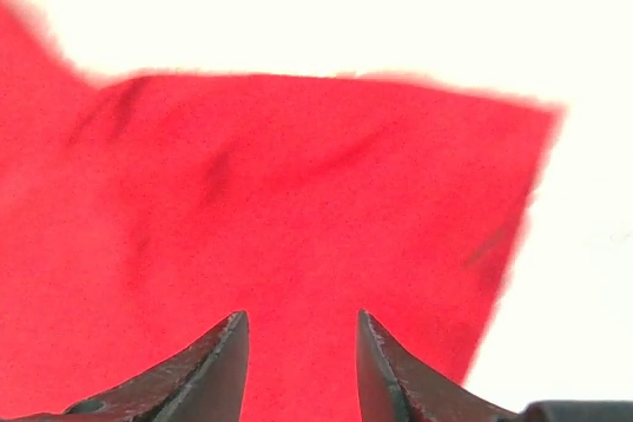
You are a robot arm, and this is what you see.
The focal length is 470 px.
Q1. I need the approach-axis distance from the fingertips to the red cloth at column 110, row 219. Use metres. Digits only.
A1. 0.100

Q2. Looking at the image, how far left or right of the fingertips is the red cloth? Use metres. Digits only. Positive means right.
A2. -0.110

